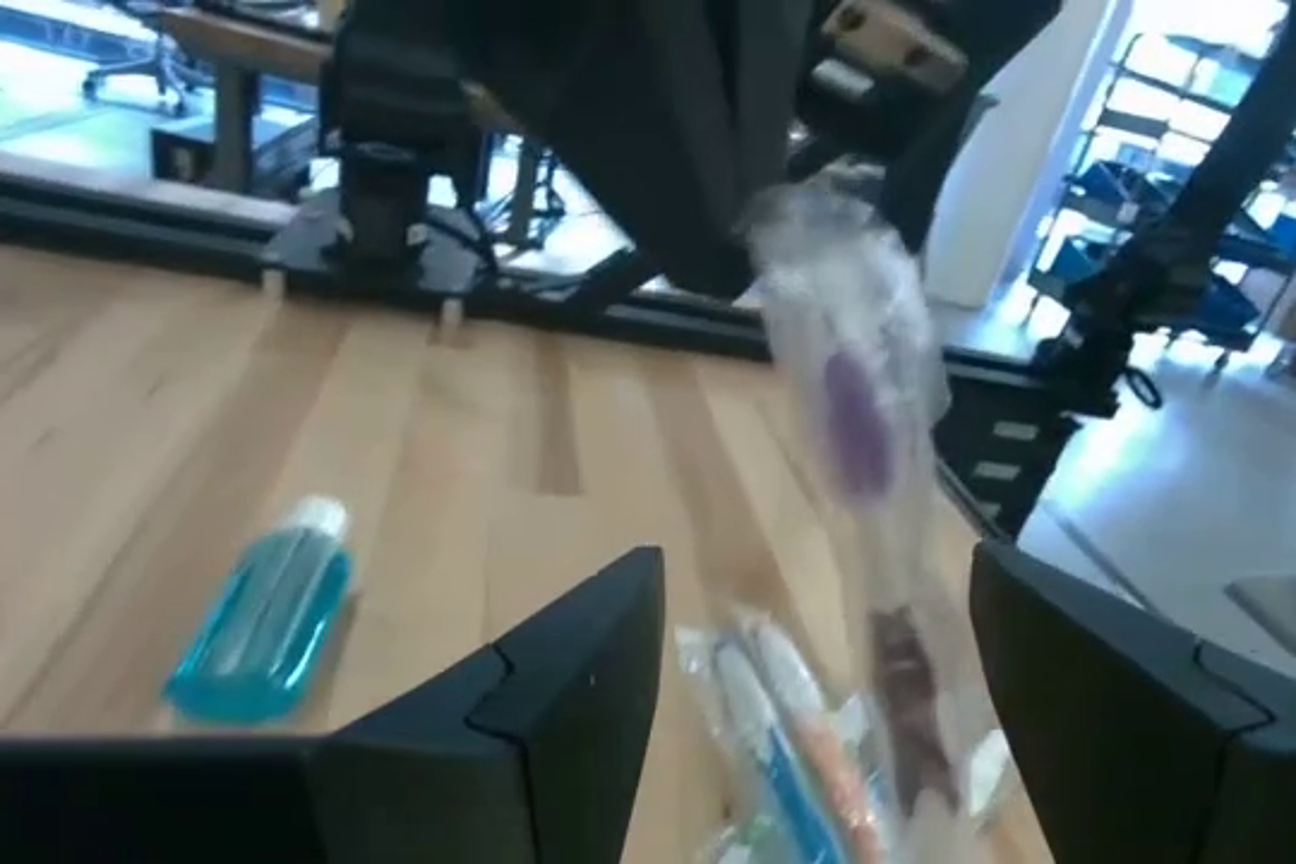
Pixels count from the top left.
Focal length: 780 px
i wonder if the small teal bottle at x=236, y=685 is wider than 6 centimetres no
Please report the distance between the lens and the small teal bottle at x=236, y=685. 22.1 centimetres
